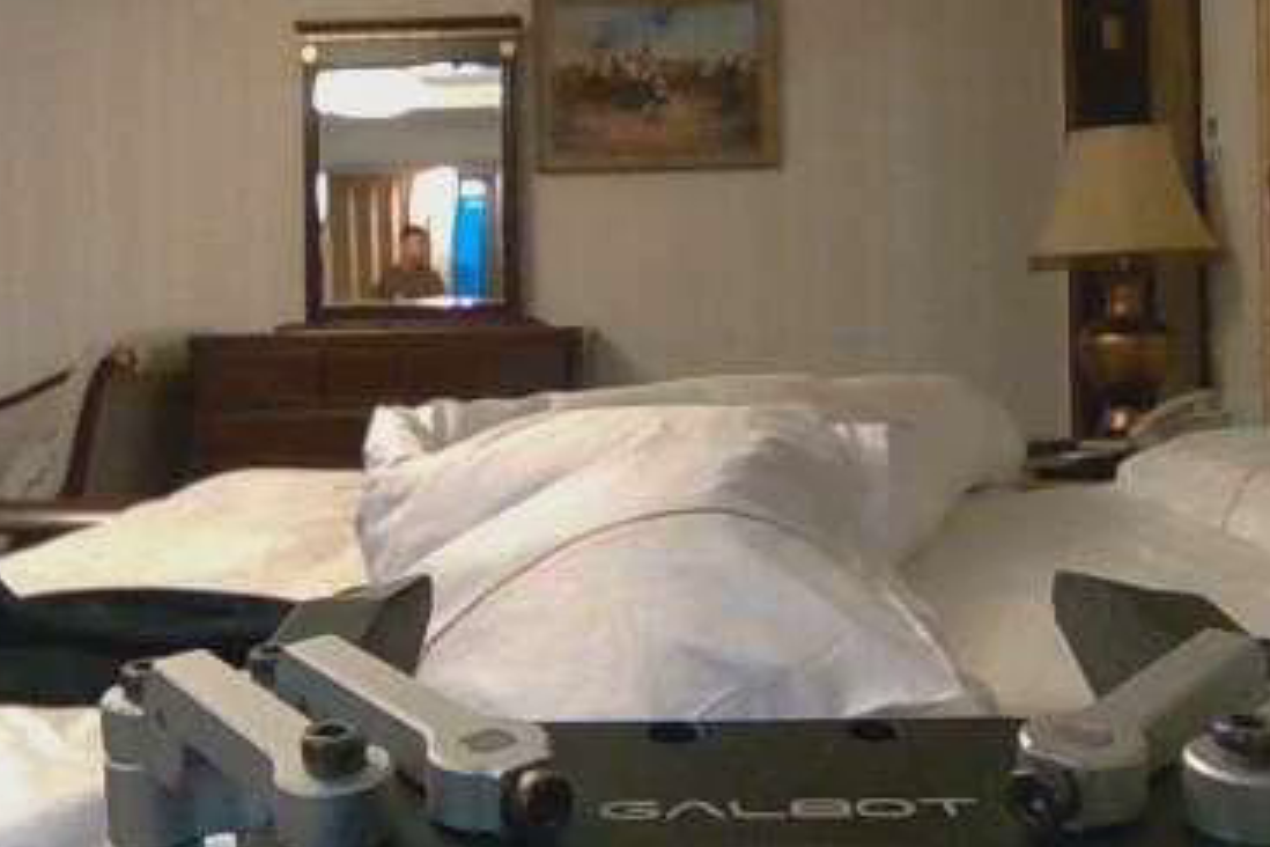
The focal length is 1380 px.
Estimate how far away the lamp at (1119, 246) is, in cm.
301.2
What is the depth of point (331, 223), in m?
4.210
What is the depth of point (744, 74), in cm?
421.8
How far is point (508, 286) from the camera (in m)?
4.196
